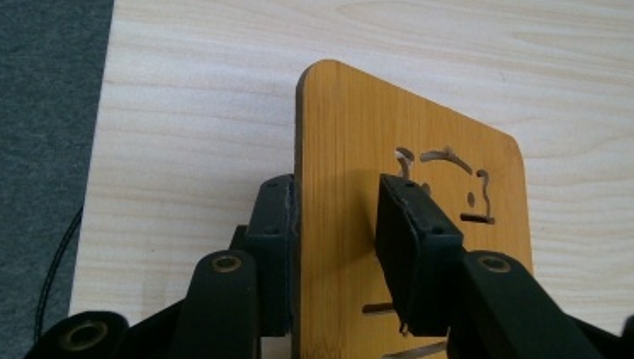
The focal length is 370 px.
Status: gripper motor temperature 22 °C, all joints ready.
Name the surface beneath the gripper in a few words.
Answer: A pale wood-grain tabletop.
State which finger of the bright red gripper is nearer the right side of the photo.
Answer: The gripper is black, not red.
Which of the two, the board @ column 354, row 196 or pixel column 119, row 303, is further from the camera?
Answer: Pixel column 119, row 303.
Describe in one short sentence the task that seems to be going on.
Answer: A robot gripper is grasping a thin wooden board with cut-out shapes.
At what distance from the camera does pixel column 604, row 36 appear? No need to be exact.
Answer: 9 inches.
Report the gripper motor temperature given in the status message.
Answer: 22 °C
